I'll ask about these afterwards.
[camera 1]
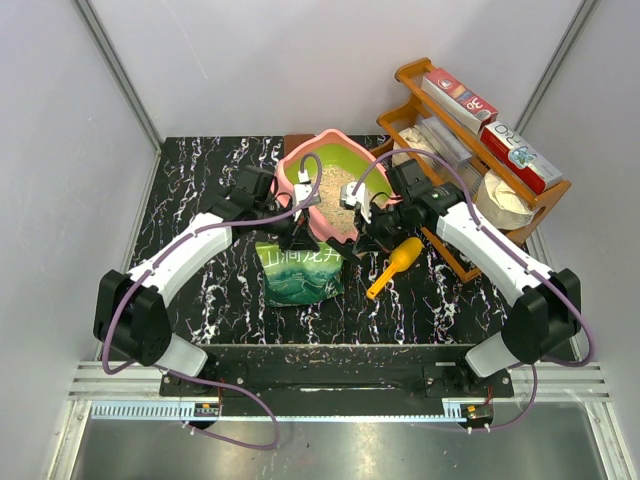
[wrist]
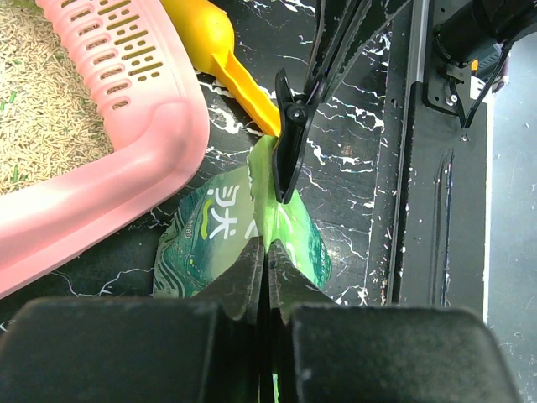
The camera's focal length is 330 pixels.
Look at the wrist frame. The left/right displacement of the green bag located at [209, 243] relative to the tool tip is 0.031m to the left.
